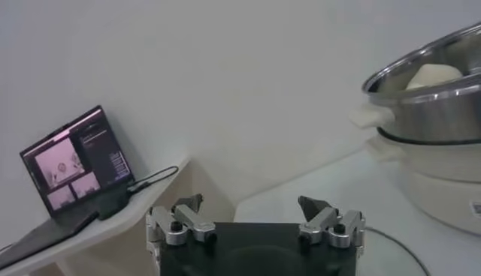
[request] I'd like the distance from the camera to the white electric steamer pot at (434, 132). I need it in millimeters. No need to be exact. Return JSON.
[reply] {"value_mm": 294}
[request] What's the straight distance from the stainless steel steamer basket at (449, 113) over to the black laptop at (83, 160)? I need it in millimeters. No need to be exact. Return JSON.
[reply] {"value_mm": 890}
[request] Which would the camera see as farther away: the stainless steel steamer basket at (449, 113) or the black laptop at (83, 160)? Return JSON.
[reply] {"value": "black laptop"}
